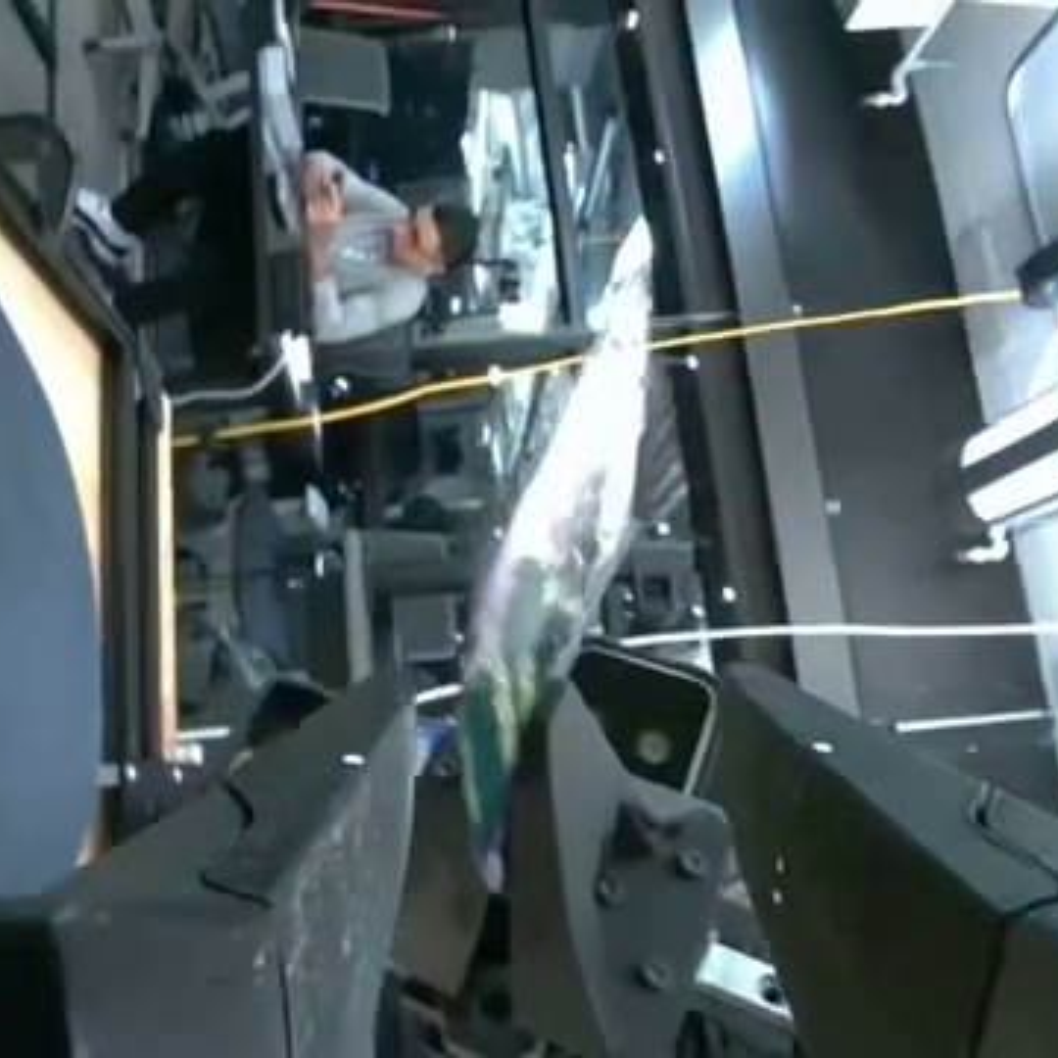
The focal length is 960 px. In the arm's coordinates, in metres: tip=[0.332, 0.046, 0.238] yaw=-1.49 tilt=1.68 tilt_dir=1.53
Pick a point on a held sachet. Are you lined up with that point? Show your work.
Held sachet: at (559, 501)
Going straight down, the gripper lands: left of the picture
Error right in the picture ~ -0.039 m (measured in the arm's xy plane; from this camera angle, the point appears right of the landing spot)
Error up in the picture ~ -0.008 m
Picture right, in the arm's axes = (cos(yaw), sin(yaw)) = (cos(-1.49), sin(-1.49)) = (0.081, -0.997)
Picture up, in the arm's axes = (-sin(yaw), cos(yaw)) = (0.997, 0.081)
Move = error right * picture right + error up * picture up = -0.039 * (0.081, -0.997) + (-0.008) * (0.997, 0.081) = (-0.011, 0.038) m
New position = tip + move = (0.332, 0.046) + (-0.011, 0.038) = (0.321, 0.084) m
Distance to move = sqrt((-0.011)**2 + 0.038**2) = 0.040 m
Lined up (within 0.02 m)? 0.040 >= 0.02, so no
